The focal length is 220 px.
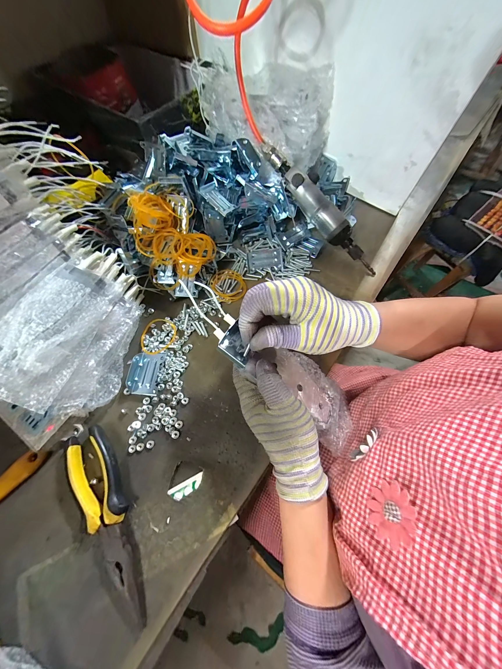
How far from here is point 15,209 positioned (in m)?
0.235

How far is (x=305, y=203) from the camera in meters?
0.363

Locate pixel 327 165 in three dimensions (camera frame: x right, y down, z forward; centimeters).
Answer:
(14.7, -32.6, 42.8)

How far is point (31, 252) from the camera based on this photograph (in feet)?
0.822

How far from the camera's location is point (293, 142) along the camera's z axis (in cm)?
37.2

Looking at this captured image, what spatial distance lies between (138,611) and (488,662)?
0.269 m

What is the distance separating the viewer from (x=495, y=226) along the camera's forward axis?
30.61 inches

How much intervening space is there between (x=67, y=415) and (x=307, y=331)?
0.962 feet

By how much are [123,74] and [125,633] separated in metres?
0.839

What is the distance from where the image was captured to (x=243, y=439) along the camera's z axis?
0.278m

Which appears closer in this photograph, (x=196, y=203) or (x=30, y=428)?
(x=30, y=428)

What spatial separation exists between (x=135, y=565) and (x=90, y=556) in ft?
0.165

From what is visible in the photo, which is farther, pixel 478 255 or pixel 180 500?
pixel 478 255

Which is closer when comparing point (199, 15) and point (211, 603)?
point (199, 15)

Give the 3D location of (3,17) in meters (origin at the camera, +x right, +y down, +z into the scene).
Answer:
(-0.405, -0.518, 0.363)

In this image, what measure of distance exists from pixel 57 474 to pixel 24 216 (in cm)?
29.7

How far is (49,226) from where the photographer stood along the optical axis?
0.268m

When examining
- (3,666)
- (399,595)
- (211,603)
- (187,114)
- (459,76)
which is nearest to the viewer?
(399,595)

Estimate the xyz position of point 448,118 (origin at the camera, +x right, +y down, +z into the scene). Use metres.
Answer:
(0.263, -0.289, 0.296)

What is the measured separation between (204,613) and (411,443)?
1075 millimetres

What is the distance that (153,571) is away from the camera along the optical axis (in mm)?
226

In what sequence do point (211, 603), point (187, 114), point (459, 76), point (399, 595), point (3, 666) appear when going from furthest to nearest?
point (211, 603) → point (187, 114) → point (459, 76) → point (3, 666) → point (399, 595)

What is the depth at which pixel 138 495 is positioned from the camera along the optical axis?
0.835 feet
